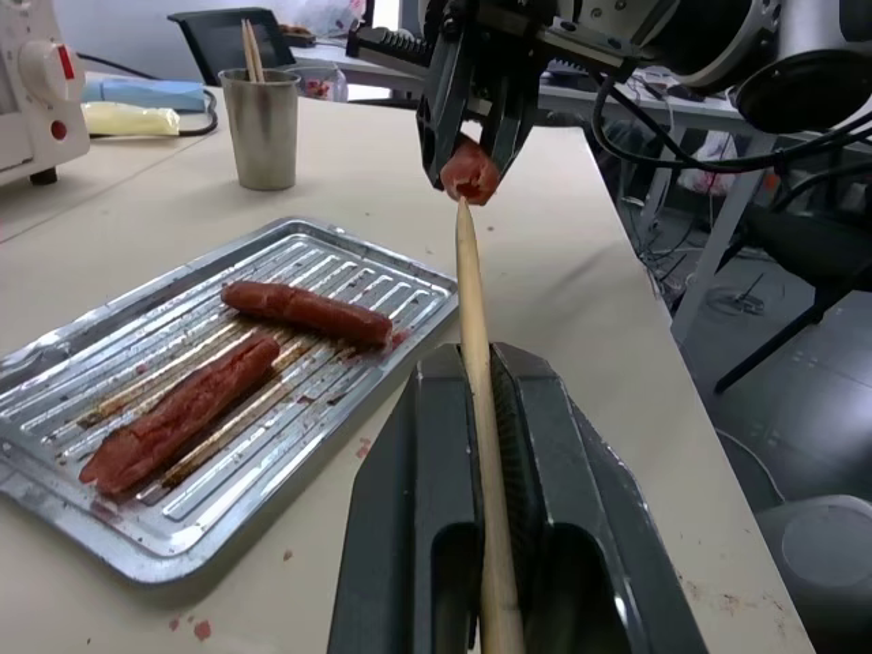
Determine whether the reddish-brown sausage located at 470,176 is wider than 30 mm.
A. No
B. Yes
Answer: A
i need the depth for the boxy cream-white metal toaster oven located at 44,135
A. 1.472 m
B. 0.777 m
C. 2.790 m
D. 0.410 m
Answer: D
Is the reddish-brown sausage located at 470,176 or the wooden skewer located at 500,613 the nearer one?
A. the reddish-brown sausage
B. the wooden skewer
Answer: B
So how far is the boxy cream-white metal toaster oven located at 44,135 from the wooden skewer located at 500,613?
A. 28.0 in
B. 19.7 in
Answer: B
